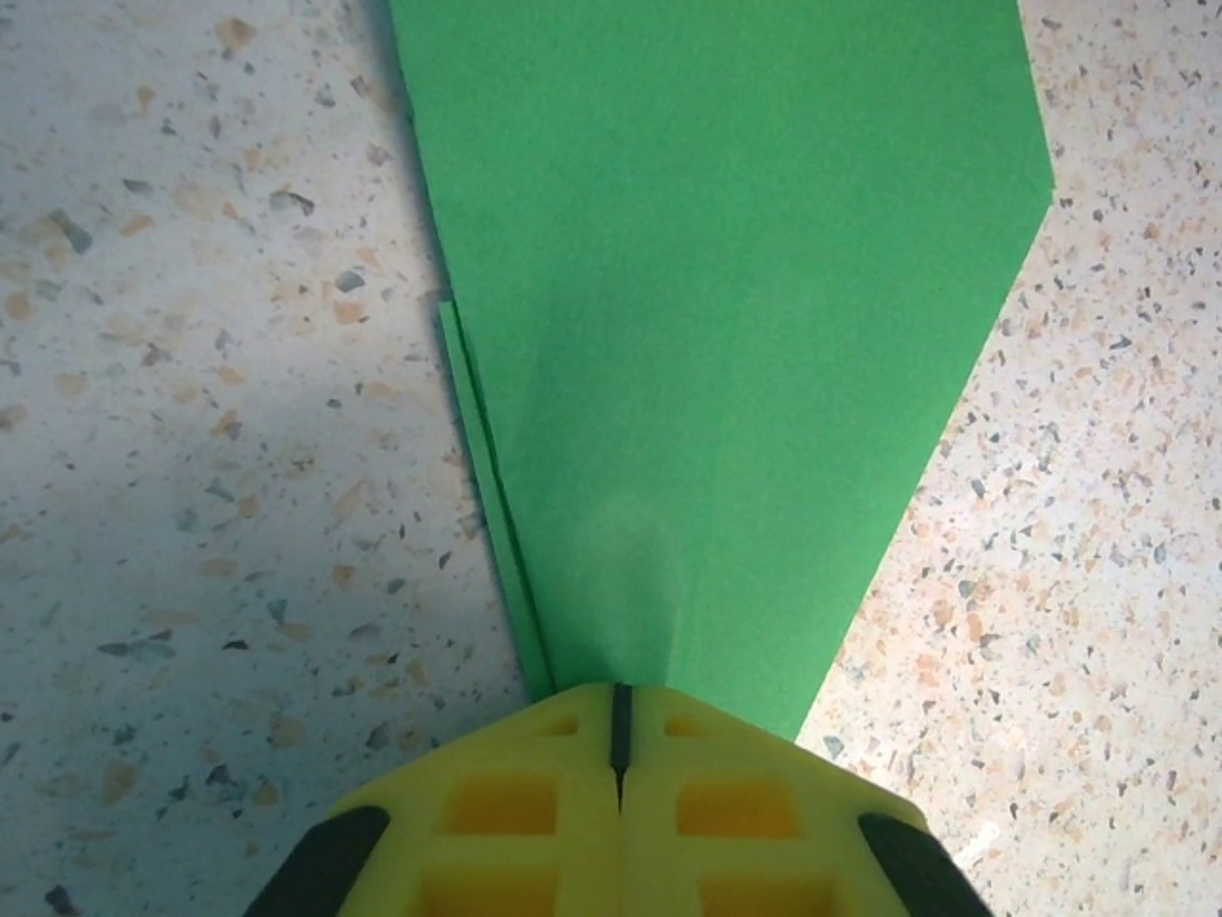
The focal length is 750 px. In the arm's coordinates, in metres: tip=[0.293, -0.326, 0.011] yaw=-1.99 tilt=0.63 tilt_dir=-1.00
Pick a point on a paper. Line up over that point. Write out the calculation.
Paper: at (726, 287)
Going straight down, the gripper lands at: (614, 724)
Offset right in the picture ≈ 0.015 m
Offset up in the picture ≈ 0.057 m
Picture right, in the arm's axes = (cos(yaw), sin(yaw)) = (cos(-1.99), sin(-1.99)) = (-0.407, -0.913)
Picture up, in the arm's axes = (-sin(yaw), cos(yaw)) = (0.913, -0.407)
Move = offset right * picture right + offset up * picture up = 0.015 * (-0.407, -0.913) + 0.057 * (0.913, -0.407) = (0.046, -0.037) m
Target = tip + move = (0.293, -0.326) + (0.046, -0.037) = (0.339, -0.363) m
Distance to move = sqrt(0.046^2 + (-0.037)^2) = 0.059 m
Lined up before moving (within 0.02 m)? 0.059 >= 0.02, so no
